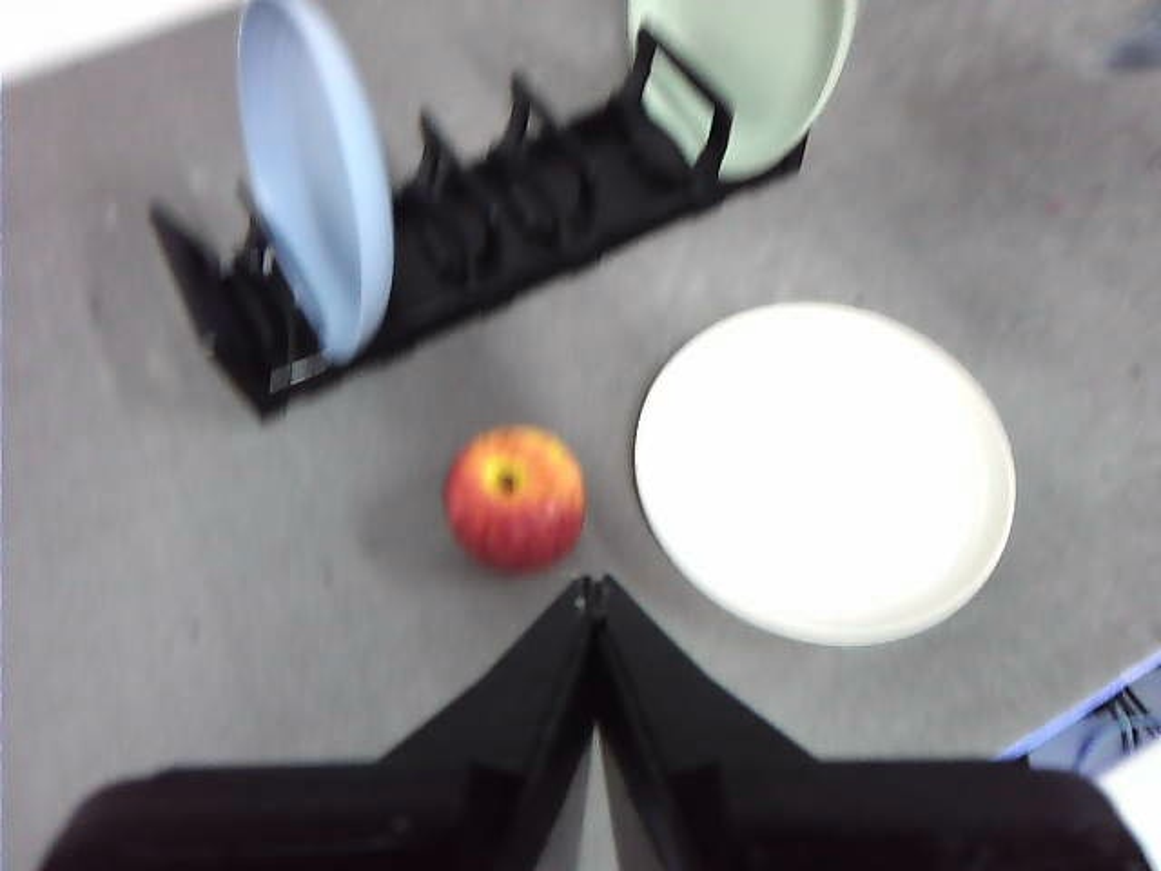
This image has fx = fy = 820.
<question>How wide must the gripper open to fit around the apple near (516, 498)? No need to be exact. Don't use digits.</question>
<answer>three inches</answer>
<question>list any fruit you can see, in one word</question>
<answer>apple</answer>
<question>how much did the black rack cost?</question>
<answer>can't tell from the photo</answer>
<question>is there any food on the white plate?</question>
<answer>no, it's empty</answer>
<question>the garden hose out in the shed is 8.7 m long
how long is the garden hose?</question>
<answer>the garden hose is 8.7 m long.</answer>
<question>From this photo, how wide is the object near (826, 469)? No need to be exact. Don't use digits.</question>
<answer>eight inches</answer>
